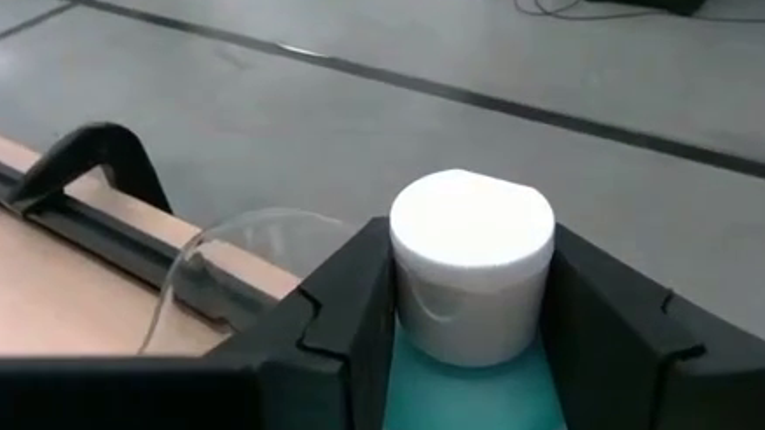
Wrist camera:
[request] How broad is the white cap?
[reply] 27 mm
